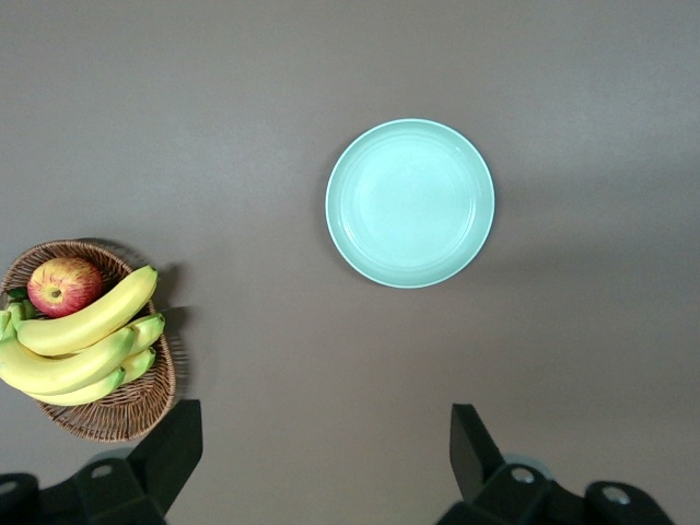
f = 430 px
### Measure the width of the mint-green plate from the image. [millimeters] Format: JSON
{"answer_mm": 198}

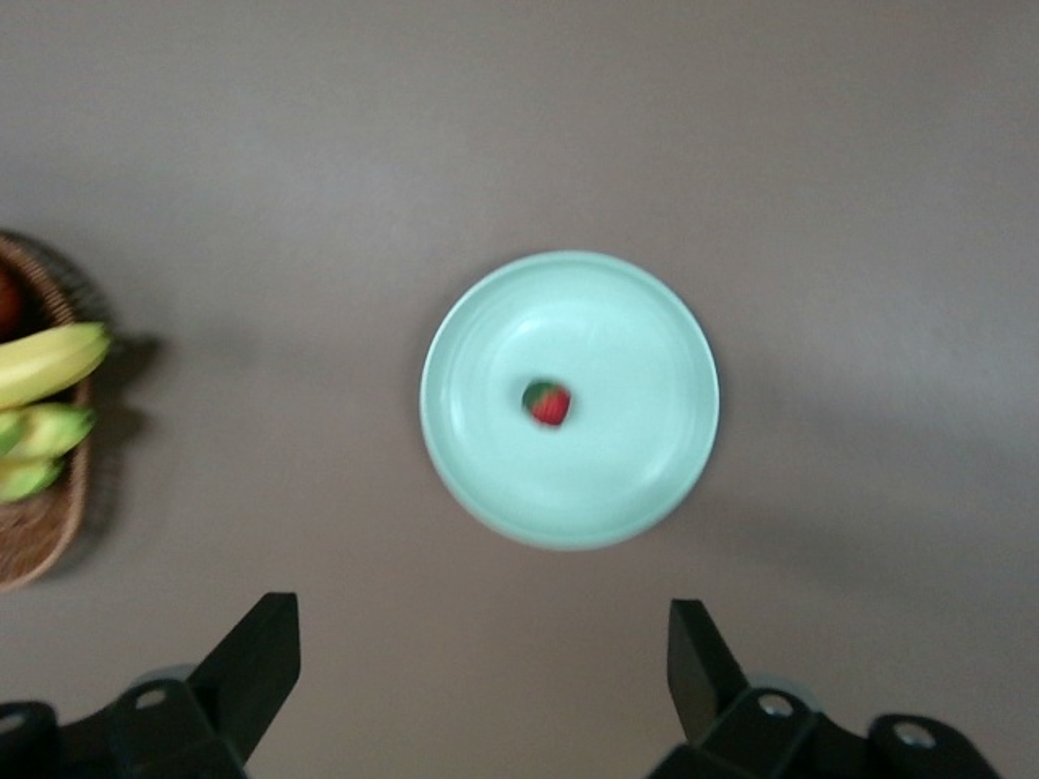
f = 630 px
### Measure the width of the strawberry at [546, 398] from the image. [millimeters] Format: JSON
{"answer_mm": 31}

